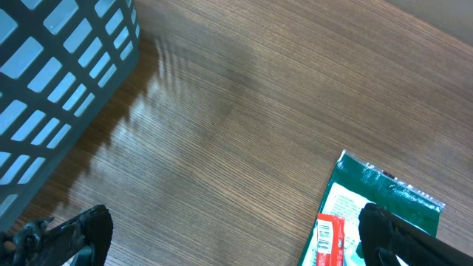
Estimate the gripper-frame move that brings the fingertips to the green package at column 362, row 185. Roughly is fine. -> Shift 15 cm right, 11 cm down and 16 cm forward.
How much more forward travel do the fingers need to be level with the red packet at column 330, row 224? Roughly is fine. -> 13 cm from the fingertips.
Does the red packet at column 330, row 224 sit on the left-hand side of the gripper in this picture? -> No
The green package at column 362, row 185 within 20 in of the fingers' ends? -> Yes
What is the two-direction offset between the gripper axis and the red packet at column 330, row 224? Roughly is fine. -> To line the gripper up with the red packet at column 330, row 224 in its own frame, it should move 11 cm right and 14 cm down.
